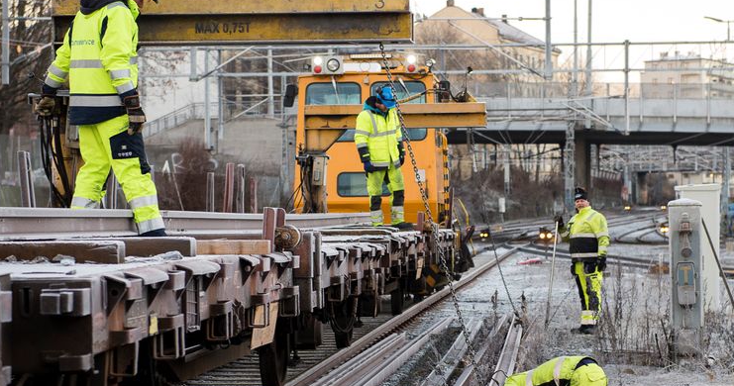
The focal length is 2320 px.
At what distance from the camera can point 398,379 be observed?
18.4 meters

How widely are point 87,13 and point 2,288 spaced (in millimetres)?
7201

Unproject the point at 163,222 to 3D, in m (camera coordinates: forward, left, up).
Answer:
(15.42, 1.35, -0.19)

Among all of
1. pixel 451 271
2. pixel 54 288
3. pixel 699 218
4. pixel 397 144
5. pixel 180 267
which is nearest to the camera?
pixel 54 288

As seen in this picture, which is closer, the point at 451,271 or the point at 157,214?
the point at 157,214

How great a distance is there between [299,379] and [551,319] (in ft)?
27.9

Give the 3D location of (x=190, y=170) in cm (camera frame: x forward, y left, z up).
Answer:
(6642, 505, 64)

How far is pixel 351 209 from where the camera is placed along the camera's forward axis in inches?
1303

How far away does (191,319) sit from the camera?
9.61m

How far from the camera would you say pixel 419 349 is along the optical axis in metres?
21.9

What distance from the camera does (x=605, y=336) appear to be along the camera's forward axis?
76.4 ft

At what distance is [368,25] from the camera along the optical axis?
2023 cm

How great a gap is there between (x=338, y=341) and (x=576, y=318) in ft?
24.1

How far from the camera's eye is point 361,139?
85.6 feet

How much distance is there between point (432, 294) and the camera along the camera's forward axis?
113ft

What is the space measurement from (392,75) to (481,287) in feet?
29.8

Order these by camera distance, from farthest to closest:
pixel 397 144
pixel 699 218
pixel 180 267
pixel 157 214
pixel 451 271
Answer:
pixel 451 271
pixel 397 144
pixel 699 218
pixel 157 214
pixel 180 267

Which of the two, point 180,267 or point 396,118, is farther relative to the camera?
point 396,118

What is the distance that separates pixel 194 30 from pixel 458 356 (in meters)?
3.62

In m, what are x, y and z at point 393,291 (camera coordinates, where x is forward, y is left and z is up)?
(27.93, -0.32, -1.19)

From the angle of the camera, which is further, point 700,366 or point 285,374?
point 700,366

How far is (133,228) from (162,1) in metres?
5.81

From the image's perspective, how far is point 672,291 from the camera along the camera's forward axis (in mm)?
21385
